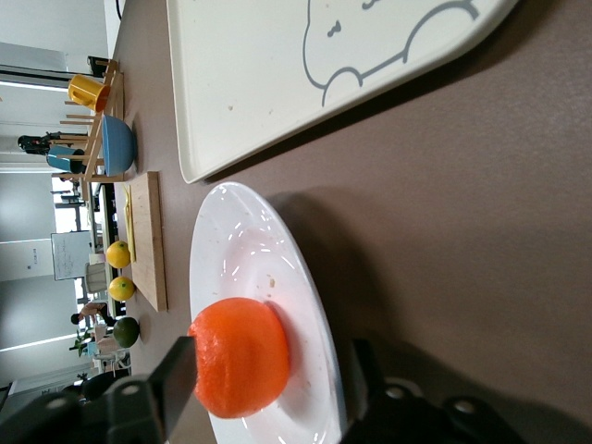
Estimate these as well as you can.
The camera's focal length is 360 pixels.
State the lateral offset of the plate at <245, 253> with respect to the gripper tips. Report lengths in centimeters. Return JSON. Count right as positive.
Answer:
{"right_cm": -2.8}
Is the tray at <265, 68> less than 10 cm from where the fingers end? Return JSON.
Answer:
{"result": false}
what's the forward distance to the plate at <245, 253> from the fingertips along the gripper's axis
Report lengths in centimeters. Return JSON.
Answer:
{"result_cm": 10.8}
